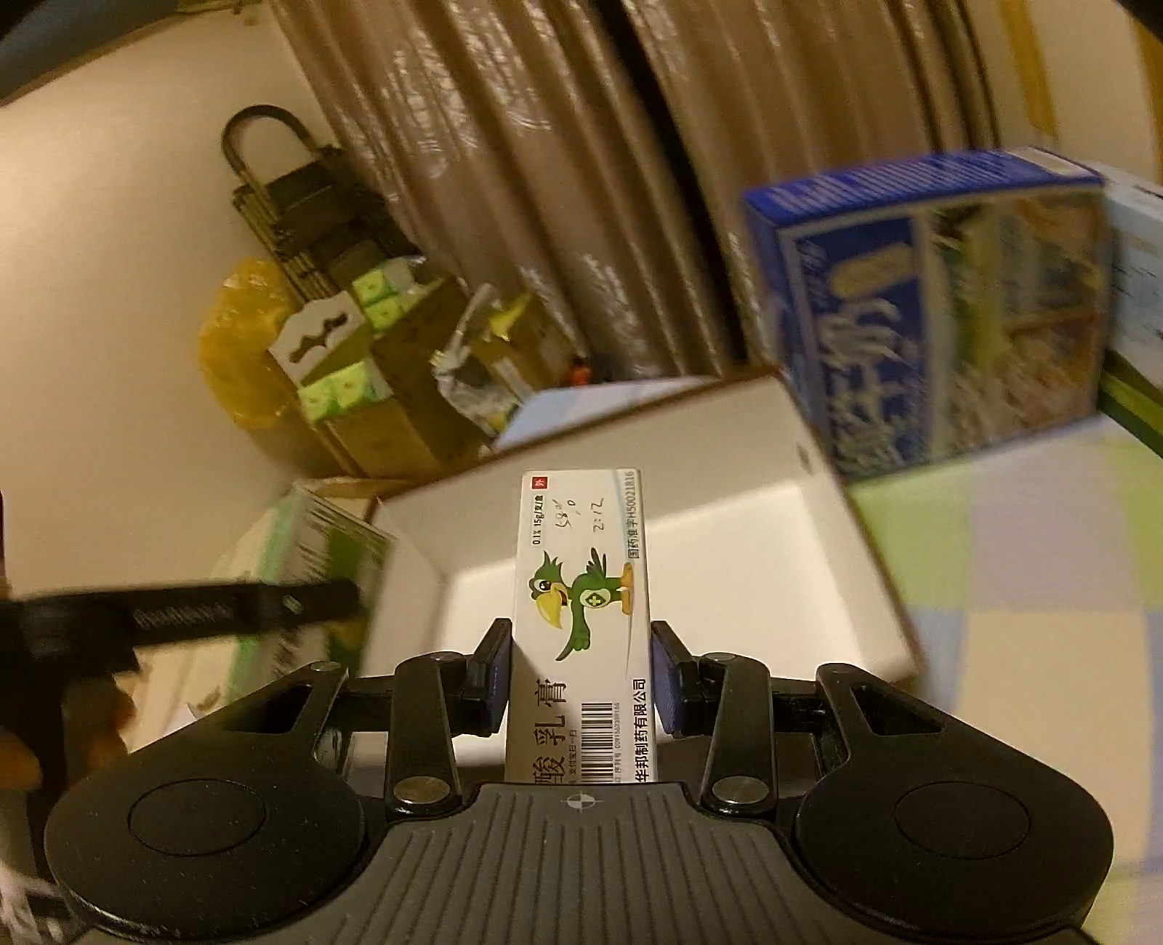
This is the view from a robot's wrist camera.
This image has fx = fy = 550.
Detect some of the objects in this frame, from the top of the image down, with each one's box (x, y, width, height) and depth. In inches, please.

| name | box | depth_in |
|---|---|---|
| brown curtain | [273, 0, 458, 377] | 51.4 |
| blue milk carton box | [745, 148, 366, 331] | 11.3 |
| green tissue pack | [352, 257, 80, 77] | 51.2 |
| yellow plastic bag | [198, 259, 99, 171] | 48.9 |
| brown cardboard box | [470, 294, 105, 107] | 41.9 |
| green tissue pack | [298, 358, 95, 67] | 42.4 |
| white open box | [363, 374, 553, 306] | 15.6 |

